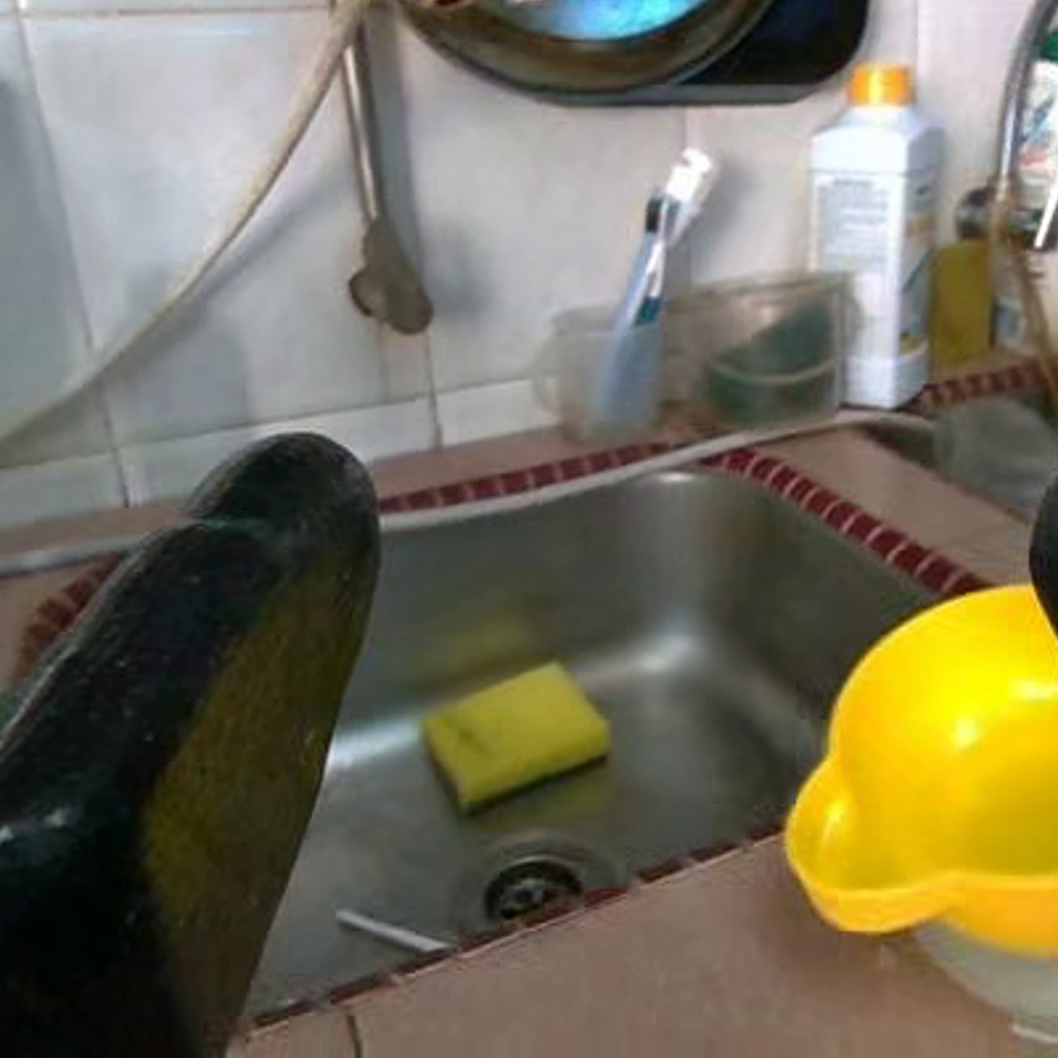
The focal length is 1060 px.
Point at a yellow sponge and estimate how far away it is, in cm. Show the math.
Pixel: (530, 728)
Edges: (441, 764), (590, 704)
Apparent size = √((590 − 441)² + (764 − 704)²) = 161 px
Physical size ≈ 9.4 cm
Distance from the camera = focal length × physical size ÷ apparent size = 1060 × 9.4 ÷ 161 = 61.9 cm
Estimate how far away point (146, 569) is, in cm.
7.1
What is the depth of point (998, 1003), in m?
0.29
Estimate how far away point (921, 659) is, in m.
0.33
